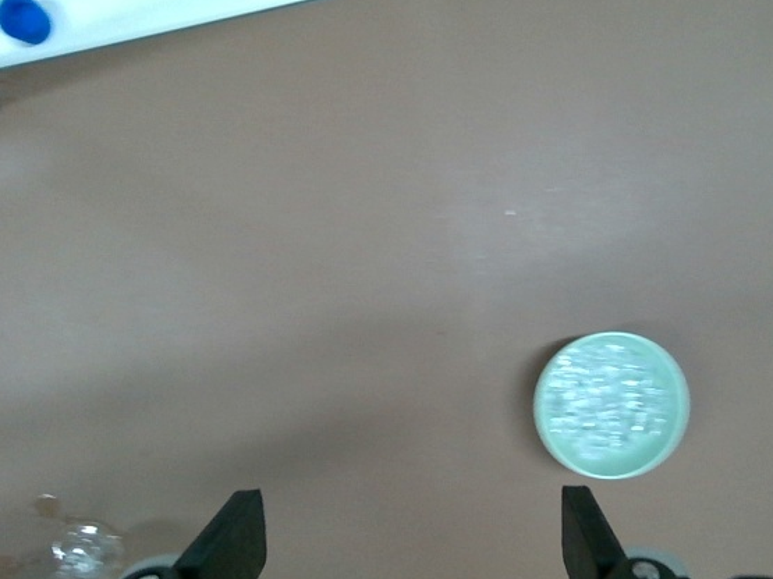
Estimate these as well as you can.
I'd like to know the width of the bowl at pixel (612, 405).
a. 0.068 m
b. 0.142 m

b

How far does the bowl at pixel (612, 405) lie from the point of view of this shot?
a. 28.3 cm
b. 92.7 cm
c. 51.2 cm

c

